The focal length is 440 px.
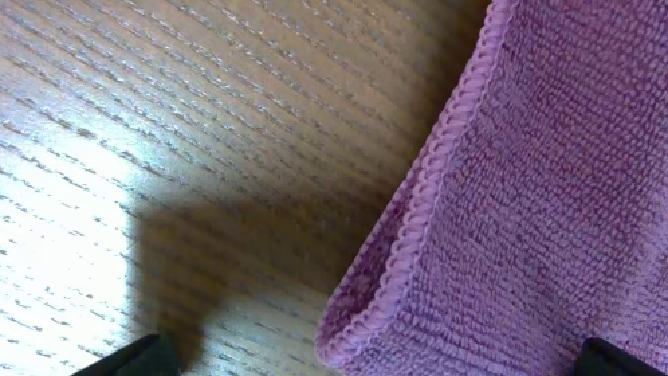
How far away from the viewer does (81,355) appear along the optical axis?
0.097m

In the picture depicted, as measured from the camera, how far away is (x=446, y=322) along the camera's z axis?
80mm

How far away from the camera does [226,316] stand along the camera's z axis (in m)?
0.098

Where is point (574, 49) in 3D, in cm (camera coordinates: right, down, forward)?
(5.0, -2.9, 8.7)

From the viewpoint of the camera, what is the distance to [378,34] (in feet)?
0.294

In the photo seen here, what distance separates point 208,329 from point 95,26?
0.065 m

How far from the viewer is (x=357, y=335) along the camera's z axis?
0.076 metres

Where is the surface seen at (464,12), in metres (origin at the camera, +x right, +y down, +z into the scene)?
(0.027, -0.037, 0.090)

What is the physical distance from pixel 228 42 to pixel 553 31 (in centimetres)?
6.5

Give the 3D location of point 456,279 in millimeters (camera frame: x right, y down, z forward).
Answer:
(24, 18, 83)

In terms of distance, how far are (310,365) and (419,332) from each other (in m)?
0.037

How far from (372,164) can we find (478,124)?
2.4 centimetres

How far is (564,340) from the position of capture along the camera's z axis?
9.2 centimetres

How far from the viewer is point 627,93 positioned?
0.293 feet

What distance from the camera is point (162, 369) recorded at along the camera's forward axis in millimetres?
96

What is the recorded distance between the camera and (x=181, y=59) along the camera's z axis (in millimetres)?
88

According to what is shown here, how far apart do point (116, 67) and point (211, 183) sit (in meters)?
0.028
